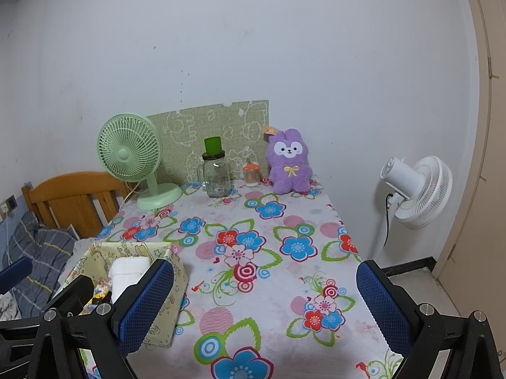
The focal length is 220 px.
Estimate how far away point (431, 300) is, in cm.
93.0
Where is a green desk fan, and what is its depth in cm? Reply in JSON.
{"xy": [127, 143], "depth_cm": 50.6}
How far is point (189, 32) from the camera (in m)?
0.557
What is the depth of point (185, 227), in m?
0.554
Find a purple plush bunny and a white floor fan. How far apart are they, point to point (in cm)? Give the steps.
Purple plush bunny: pixel (287, 152), depth ≈ 67.4 cm
White floor fan: pixel (422, 186), depth ≈ 62.2 cm
Offset in the image plane ≈ 48.8 cm
Depth offset = 67.4 - 62.2 = 5.2 cm
Straight-line distance = √(offset in the image plane² + depth offset²) = √(48.8² + 5.2²) = 49.1 cm
